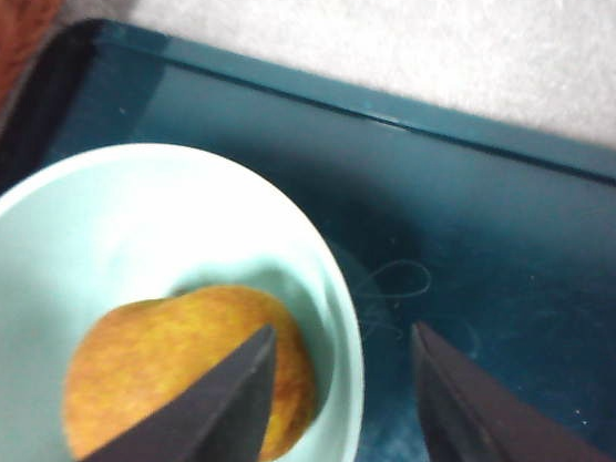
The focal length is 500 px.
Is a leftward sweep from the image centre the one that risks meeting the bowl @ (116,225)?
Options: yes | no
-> yes
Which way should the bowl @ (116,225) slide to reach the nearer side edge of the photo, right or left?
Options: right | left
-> left
